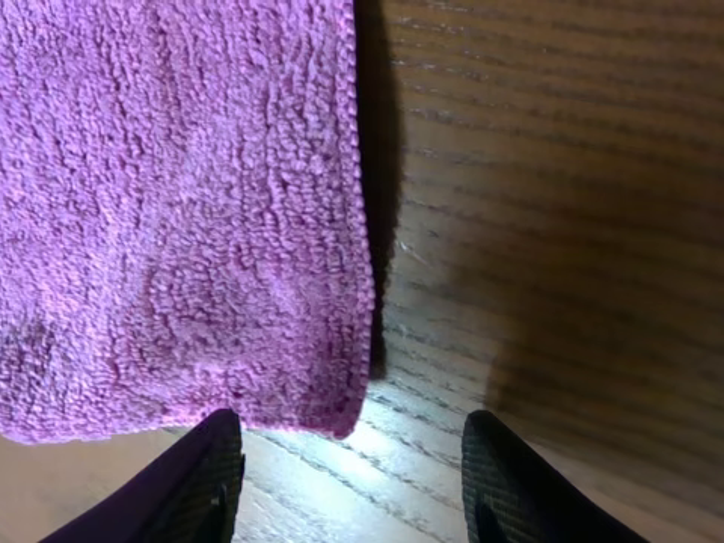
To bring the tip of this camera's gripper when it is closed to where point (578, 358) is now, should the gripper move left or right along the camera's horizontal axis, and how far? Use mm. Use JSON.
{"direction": "right", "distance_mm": 44}

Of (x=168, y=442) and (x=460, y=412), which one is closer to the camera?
(x=460, y=412)

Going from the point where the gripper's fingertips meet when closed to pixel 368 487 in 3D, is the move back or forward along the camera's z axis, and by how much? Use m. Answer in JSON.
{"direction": "forward", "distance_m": 0.022}

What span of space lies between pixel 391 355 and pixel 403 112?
1.99 inches

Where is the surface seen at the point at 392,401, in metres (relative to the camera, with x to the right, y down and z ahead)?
(0.007, 0.029, 0.110)

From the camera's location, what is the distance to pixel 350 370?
101 millimetres

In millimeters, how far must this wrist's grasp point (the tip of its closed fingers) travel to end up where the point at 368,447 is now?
21

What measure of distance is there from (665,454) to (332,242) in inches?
2.95

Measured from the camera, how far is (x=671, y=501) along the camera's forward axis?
0.313ft

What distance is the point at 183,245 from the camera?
0.339 ft

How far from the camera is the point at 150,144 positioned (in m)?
0.102

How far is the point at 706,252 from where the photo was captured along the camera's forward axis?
84mm

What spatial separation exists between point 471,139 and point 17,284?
11.9 cm

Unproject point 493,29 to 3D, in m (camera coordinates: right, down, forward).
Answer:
(0.023, -0.043, 0.086)

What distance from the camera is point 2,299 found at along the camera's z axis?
0.128 m

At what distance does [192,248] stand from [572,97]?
0.257 ft

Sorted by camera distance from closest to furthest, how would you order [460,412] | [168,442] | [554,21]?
1. [554,21]
2. [460,412]
3. [168,442]

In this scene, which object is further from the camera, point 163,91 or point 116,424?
point 116,424

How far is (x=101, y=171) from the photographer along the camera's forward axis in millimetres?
107

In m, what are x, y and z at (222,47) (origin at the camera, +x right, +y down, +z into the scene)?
(-0.027, -0.043, 0.093)

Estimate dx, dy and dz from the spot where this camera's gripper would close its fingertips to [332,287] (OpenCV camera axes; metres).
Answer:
(-0.003, -0.031, 0.002)

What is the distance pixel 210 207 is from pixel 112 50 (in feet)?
0.130

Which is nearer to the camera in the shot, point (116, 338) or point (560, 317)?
point (560, 317)

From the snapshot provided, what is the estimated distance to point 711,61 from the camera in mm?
77

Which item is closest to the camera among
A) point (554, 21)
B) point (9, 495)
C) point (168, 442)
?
point (554, 21)

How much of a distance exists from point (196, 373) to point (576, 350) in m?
0.080

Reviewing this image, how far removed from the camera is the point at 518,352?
0.098 metres
